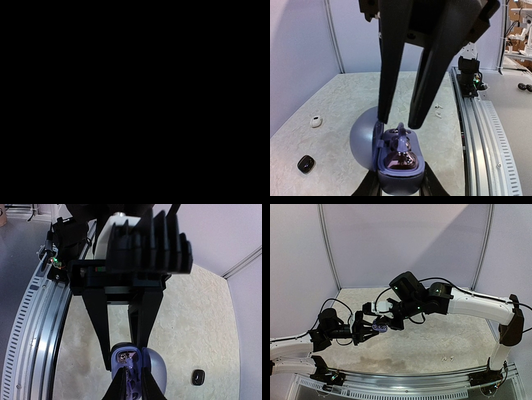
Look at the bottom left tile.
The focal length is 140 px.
The lateral correction needed for the small black case at <197, 377> is to the right.
The approach depth from the fingertips to the small black case at <197, 377> is about 160 millimetres.
